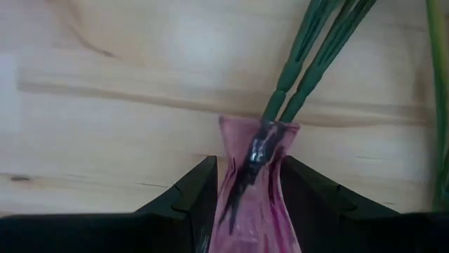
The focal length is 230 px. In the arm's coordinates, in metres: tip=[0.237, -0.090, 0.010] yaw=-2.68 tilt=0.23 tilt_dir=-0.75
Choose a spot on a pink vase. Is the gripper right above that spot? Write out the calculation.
Pink vase: pixel (254, 186)
Where the gripper would land: (250, 163)
Error right in the picture ~ 0.002 m
Error up in the picture ~ -0.012 m
Picture right, in the arm's axes = (cos(yaw), sin(yaw)) = (cos(-2.68), sin(-2.68)) = (-0.895, -0.445)
Picture up, in the arm's axes = (-sin(yaw), cos(yaw)) = (0.445, -0.895)
Move = error right * picture right + error up * picture up = 0.002 * (-0.895, -0.445) + (-0.012) * (0.445, -0.895) = (-0.007, 0.010) m
Target = tip + move = (0.237, -0.090) + (-0.007, 0.010) = (0.230, -0.080) m
Length of the move = sqrt((-0.007)**2 + 0.010**2) = 0.012 m
Lined up (within 0.02 m)? 0.012 < 0.02, so yes
